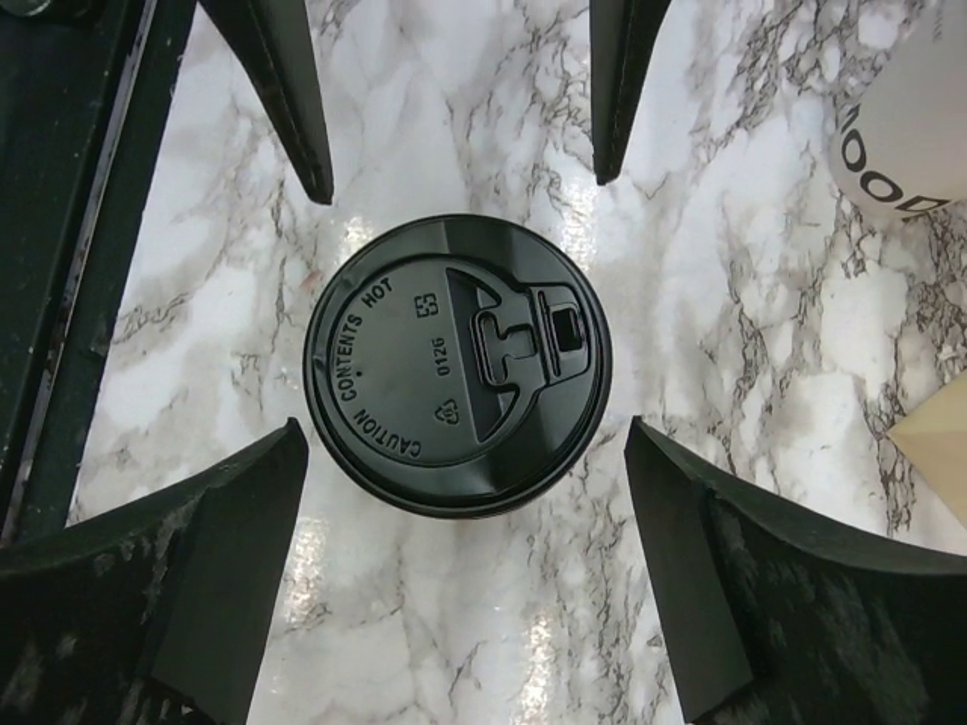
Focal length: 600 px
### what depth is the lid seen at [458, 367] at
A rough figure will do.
~0.16 meters.

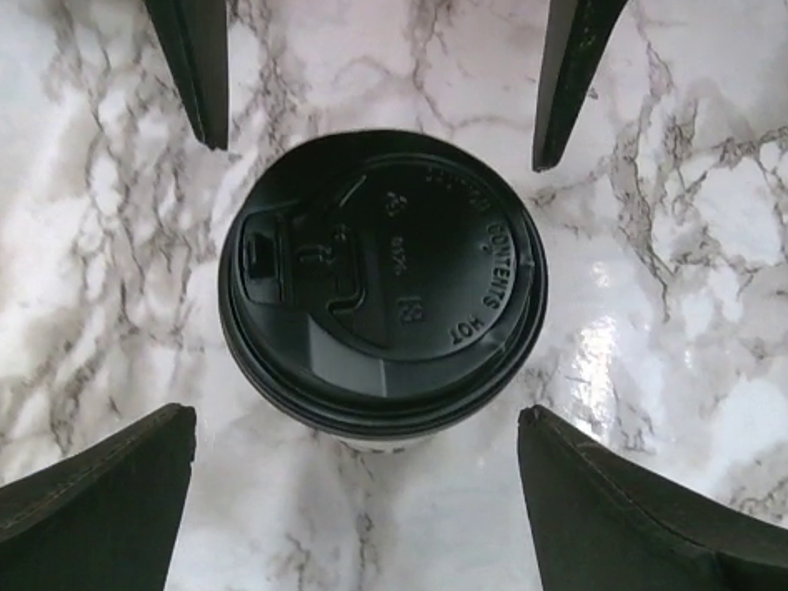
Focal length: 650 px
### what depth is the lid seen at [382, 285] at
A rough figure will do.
~0.17 meters.

